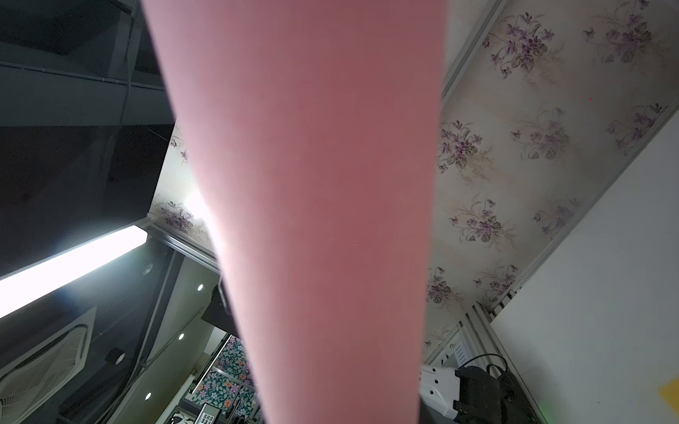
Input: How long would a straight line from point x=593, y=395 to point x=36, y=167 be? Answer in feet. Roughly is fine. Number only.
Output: 11
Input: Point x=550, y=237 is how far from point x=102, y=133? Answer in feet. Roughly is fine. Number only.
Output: 10
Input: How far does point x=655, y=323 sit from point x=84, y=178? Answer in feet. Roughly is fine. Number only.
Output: 12
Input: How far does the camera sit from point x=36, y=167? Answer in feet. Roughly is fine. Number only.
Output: 7
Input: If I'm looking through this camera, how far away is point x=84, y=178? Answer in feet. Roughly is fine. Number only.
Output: 8
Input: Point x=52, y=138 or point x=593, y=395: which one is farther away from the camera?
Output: point x=52, y=138
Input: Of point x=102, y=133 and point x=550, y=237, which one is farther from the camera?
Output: point x=102, y=133
